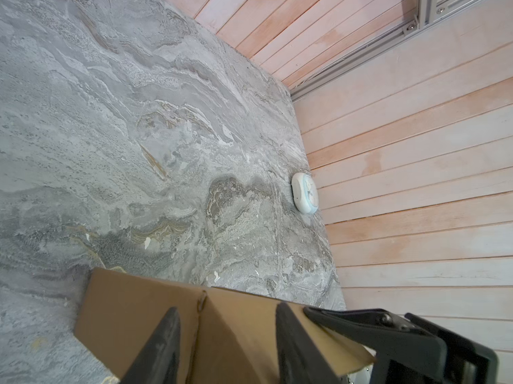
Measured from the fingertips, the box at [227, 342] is 0.8 centimetres away.
